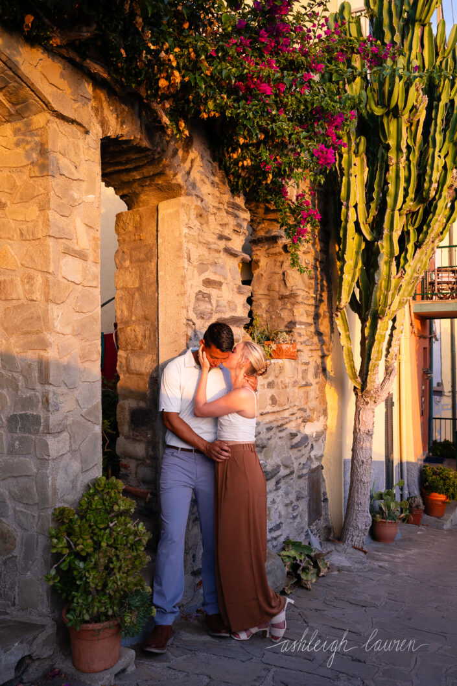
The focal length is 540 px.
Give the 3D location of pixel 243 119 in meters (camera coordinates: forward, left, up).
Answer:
(3.43, -0.10, 1.43)

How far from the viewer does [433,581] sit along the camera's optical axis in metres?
4.87

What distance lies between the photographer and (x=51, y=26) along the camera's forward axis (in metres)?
2.45

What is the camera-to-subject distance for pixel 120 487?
9.37ft

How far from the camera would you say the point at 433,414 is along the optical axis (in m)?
15.3

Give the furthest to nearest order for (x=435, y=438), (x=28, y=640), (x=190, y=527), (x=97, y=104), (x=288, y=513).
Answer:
(x=435, y=438) → (x=288, y=513) → (x=190, y=527) → (x=97, y=104) → (x=28, y=640)

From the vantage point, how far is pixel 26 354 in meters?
2.68

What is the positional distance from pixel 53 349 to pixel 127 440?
4.56 ft

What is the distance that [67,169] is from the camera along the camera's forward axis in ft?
9.06

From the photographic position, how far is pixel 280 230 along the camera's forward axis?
535 centimetres

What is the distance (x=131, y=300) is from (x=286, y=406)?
185cm

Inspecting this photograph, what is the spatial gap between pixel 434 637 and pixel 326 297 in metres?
3.66

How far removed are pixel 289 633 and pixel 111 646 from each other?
132 centimetres

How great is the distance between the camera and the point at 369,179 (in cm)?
573

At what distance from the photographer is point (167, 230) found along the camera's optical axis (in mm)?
3777

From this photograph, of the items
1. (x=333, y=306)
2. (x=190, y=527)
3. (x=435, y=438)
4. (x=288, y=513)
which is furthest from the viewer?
(x=435, y=438)

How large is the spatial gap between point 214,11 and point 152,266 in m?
1.63

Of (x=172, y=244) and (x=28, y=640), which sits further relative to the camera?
(x=172, y=244)

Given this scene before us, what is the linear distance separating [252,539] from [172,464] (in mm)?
651

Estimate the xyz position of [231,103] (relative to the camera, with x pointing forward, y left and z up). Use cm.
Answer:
(336, -2, 150)

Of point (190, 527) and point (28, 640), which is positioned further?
point (190, 527)

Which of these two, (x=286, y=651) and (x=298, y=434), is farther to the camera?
(x=298, y=434)

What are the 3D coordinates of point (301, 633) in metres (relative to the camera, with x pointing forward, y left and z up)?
(3.45, -0.47, -1.87)
